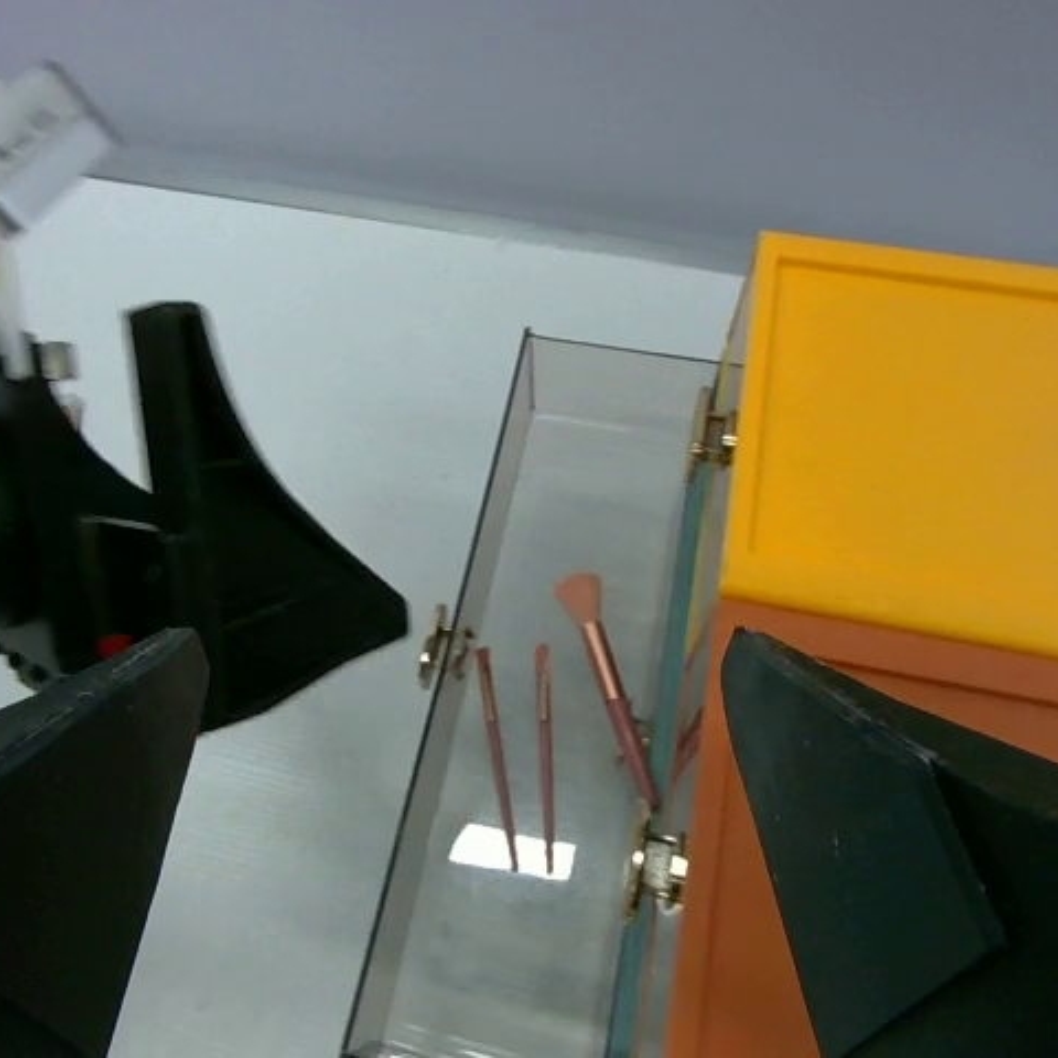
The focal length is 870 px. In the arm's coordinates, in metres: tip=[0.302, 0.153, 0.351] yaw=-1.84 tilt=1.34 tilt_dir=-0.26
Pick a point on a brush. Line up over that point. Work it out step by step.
Brush: pixel (580, 594)
Where the gripper would land: (503, 874)
Gap right in the image ≈ 0.043 m
Gap up in the image ≈ 0.120 m
Image right, in the arm's axes = (cos(yaw), sin(yaw)) = (cos(-1.84), sin(-1.84)) = (-0.266, -0.964)
Image up, in the arm's axes = (-sin(yaw), cos(yaw)) = (0.964, -0.266)
Move = gap right × image right + gap up × image up = 0.043 × (-0.266, -0.964) + 0.120 × (0.964, -0.266) = (0.104, -0.073) m
Target = tip + move = (0.302, 0.153) + (0.104, -0.073) = (0.406, 0.080) m
Length of the move = √(0.104² + (-0.073)²) = 0.127 m
Already lined up (within 0.02 m)? 0.127 ≥ 0.02, so no
